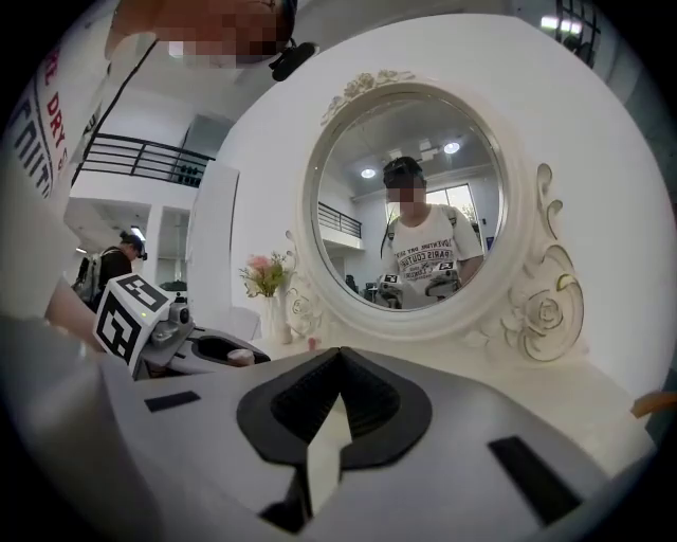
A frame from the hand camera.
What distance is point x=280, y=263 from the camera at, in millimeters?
478 mm.

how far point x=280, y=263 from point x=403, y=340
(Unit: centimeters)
39.6 cm.

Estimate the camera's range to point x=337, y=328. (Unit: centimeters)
36.4 cm.

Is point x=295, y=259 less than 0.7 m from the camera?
Yes.

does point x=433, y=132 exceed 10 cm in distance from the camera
Yes.

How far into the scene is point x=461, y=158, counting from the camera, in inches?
9.0 in.

